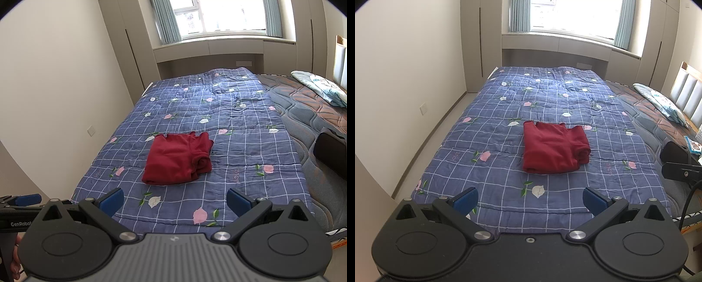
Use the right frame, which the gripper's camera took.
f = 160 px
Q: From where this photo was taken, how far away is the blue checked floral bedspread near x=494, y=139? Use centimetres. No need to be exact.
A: Approximately 67 centimetres.
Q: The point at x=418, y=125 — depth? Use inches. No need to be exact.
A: The camera is 49 inches from the point at x=418, y=125.
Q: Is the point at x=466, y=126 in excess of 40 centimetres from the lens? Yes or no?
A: yes
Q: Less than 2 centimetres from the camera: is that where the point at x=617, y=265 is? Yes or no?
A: no
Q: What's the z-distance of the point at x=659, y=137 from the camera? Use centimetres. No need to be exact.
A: Maybe 82 centimetres.
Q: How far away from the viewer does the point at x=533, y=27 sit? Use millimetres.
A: Estimated at 2036 millimetres.
